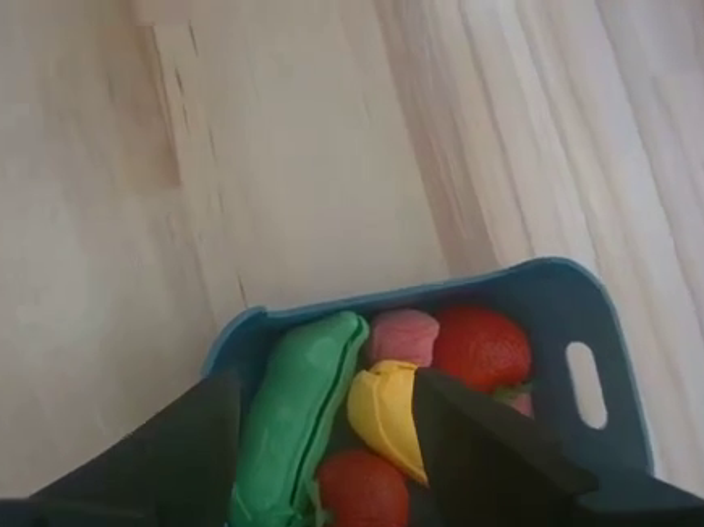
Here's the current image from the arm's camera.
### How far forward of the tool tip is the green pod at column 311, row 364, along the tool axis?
6.4 cm

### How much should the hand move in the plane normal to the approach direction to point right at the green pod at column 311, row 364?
0.1 cm left; 3.0 cm down

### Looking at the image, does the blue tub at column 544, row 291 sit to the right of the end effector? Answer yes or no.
yes

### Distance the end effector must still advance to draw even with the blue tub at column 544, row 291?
9.1 cm

